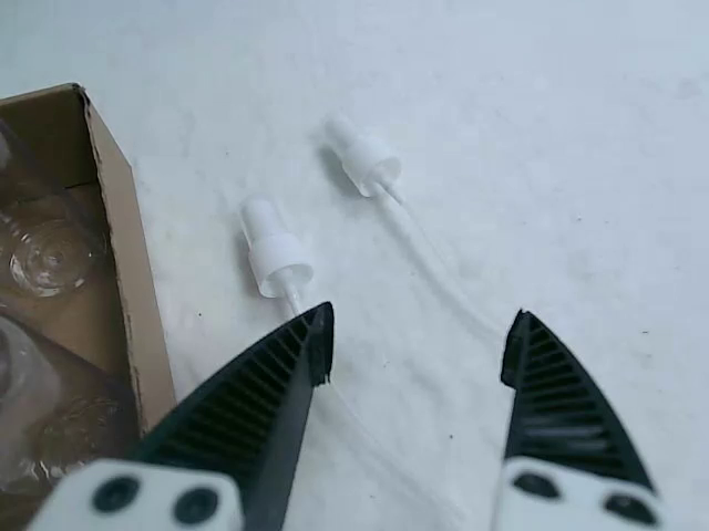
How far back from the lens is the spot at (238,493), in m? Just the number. 0.074
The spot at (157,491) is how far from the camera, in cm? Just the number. 7.1
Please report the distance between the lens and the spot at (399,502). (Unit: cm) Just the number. 18.0
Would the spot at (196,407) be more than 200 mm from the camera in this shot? no
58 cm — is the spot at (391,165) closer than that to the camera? yes
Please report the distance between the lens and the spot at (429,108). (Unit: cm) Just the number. 28.6
